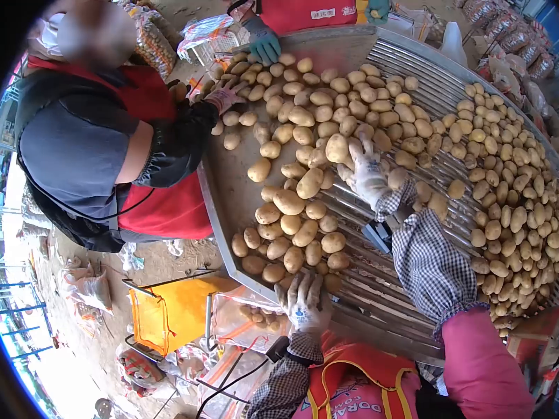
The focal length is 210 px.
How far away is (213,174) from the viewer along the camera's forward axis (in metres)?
0.587

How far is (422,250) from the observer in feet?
0.916

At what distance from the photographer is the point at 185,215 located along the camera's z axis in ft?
2.001

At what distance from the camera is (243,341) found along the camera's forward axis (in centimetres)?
63.1

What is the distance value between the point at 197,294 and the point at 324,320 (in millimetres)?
859

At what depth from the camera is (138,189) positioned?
40.1 cm

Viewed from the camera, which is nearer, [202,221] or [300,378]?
[300,378]

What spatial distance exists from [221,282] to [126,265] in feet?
3.634

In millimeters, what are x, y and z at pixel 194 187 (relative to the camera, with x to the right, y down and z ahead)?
(-273, -70, 644)

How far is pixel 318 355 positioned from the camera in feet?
1.213

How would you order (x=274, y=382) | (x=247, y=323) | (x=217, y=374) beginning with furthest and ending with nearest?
1. (x=247, y=323)
2. (x=217, y=374)
3. (x=274, y=382)

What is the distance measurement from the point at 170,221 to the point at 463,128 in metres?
0.910

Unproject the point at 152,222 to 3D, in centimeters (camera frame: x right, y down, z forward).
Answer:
(-33.8, 3.3, 49.5)

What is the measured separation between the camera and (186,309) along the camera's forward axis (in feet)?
3.288

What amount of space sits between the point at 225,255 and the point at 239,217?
114mm

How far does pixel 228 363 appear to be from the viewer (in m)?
0.789

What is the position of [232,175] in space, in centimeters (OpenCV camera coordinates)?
(-13.3, -9.3, 58.5)

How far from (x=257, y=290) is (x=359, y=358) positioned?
27.8 cm

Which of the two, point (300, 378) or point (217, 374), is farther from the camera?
point (217, 374)

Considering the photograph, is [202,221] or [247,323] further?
[247,323]

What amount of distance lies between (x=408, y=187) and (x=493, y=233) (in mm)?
342

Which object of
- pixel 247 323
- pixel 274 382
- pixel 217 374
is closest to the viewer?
pixel 274 382

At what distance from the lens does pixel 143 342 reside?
671 mm
